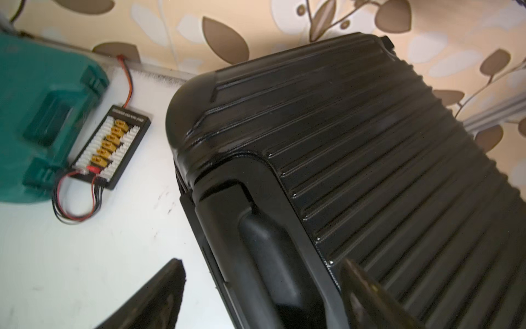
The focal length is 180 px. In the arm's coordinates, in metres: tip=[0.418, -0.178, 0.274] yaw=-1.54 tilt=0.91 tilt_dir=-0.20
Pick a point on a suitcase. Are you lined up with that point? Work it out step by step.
Suitcase: pixel (355, 214)
Going straight down, the gripper lands at: (244, 261)
Offset right in the image ≈ 0.097 m
Offset up in the image ≈ 0.035 m
Image right, in the arm's axes = (cos(yaw), sin(yaw)) = (cos(-1.54), sin(-1.54)) = (0.031, -1.000)
Image up, in the arm's axes = (-sin(yaw), cos(yaw)) = (1.000, 0.031)
Move = offset right * image right + offset up * image up = 0.097 * (0.031, -1.000) + 0.035 * (1.000, 0.031) = (0.038, -0.096) m
Target = tip + move = (0.418, -0.178) + (0.038, -0.096) = (0.456, -0.274) m
Length of the move = sqrt(0.038^2 + (-0.096)^2) = 0.103 m
Lined up (within 0.02 m)? 0.103 >= 0.02, so no
